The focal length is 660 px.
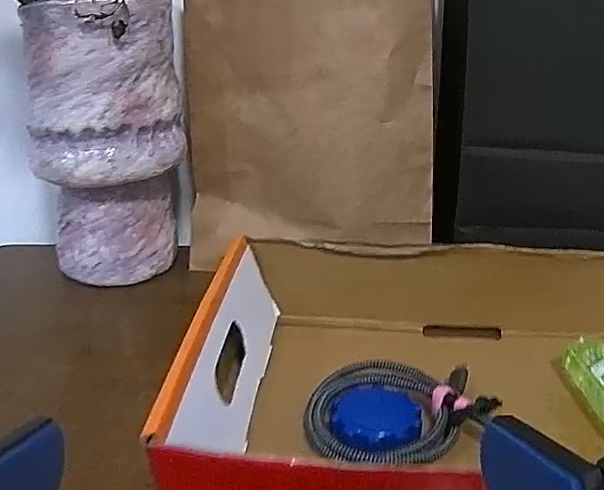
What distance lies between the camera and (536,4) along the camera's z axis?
44.2 cm

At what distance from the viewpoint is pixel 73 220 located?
1.716 feet

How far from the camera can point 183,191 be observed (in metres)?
0.600

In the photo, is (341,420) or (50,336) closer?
(341,420)

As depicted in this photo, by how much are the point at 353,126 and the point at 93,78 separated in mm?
207

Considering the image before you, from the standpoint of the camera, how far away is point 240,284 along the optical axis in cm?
42.2

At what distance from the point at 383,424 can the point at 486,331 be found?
0.157m

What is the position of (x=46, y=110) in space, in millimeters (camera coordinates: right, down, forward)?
(-196, -105, 471)

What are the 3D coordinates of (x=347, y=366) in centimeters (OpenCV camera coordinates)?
(2.8, 7.6, 40.5)

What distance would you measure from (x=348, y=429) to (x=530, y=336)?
7.56 inches

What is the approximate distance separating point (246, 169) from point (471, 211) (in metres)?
0.190

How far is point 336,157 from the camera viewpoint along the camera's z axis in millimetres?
528

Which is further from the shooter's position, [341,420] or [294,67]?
[294,67]

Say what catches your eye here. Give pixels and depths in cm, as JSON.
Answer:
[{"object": "blue disc", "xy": [370, 417], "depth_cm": 35.8}, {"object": "brown paper bag", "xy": [309, 106], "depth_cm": 52.1}, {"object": "black paper bag", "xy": [599, 71], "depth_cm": 45.5}]

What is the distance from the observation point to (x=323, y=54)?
510 mm

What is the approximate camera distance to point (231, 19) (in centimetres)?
51.7

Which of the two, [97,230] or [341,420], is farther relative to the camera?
[97,230]

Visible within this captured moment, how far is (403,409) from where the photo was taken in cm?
36.6
